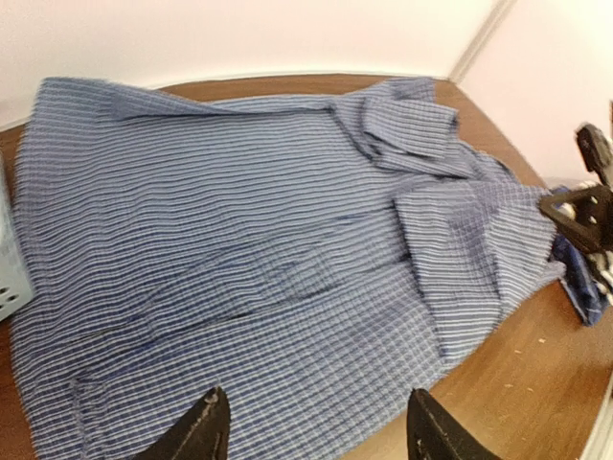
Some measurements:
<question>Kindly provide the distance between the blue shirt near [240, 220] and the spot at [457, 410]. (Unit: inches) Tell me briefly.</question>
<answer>The Euclidean distance from the blue shirt near [240, 220] to the spot at [457, 410] measures 10.8 inches.</answer>
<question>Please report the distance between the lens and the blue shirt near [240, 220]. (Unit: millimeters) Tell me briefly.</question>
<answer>From the lens, the blue shirt near [240, 220] is about 287 millimeters away.</answer>
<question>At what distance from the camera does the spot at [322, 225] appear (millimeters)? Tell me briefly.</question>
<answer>In this image, the depth of the spot at [322, 225] is roughly 315 millimeters.</answer>
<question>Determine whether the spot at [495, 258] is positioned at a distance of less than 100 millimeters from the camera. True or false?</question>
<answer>False.</answer>
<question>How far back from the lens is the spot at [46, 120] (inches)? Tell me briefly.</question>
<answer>In camera coordinates, the spot at [46, 120] has a depth of 8.9 inches.</answer>
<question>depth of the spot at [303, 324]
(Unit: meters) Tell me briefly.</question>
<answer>The spot at [303, 324] sits 0.253 meters from the camera.</answer>
